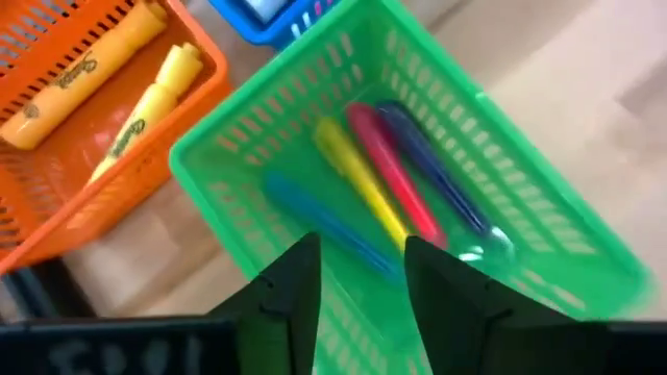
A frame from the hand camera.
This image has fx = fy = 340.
how far is the hand from the yellow marker at (x=335, y=144) at the finger tips
(in cm) Answer in JSON. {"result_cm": 8.5}
